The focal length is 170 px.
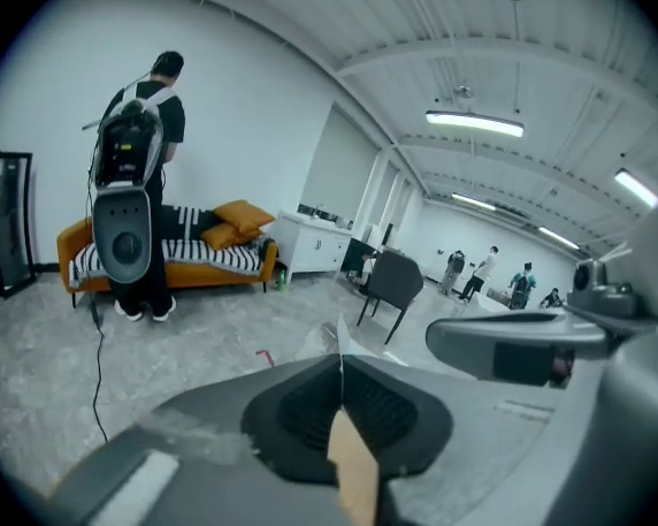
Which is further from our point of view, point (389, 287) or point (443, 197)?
point (443, 197)

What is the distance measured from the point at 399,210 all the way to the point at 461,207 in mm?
1941

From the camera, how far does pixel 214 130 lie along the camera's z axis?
4.254 feet

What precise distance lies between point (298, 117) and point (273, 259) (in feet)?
5.744

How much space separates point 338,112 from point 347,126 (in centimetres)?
28.7

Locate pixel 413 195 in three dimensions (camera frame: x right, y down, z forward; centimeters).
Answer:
(243.5, -199.9, 456.5)

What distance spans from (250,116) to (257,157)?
17.32 inches

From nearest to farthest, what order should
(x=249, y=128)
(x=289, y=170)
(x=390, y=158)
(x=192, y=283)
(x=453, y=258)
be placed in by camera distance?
(x=192, y=283) < (x=249, y=128) < (x=289, y=170) < (x=390, y=158) < (x=453, y=258)

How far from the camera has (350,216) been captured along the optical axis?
3.416 metres

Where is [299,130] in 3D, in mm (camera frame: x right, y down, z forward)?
(-377, -1638, 1861)

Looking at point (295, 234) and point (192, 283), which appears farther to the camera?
point (295, 234)

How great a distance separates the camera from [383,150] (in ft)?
10.260

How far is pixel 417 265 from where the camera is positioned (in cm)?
115.9

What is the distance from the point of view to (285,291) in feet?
6.199

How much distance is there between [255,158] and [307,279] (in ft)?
5.375

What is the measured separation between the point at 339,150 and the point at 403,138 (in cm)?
146.5

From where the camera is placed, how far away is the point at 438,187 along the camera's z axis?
4.347m

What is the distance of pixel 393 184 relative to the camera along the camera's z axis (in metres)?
3.988

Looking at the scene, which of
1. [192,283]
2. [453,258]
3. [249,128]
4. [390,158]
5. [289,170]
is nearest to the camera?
[192,283]

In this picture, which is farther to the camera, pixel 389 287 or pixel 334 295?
pixel 334 295

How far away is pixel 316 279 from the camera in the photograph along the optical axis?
252.2cm

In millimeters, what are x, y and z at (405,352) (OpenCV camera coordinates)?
(698, 827, 1403)

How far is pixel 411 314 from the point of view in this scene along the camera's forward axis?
2.266 m
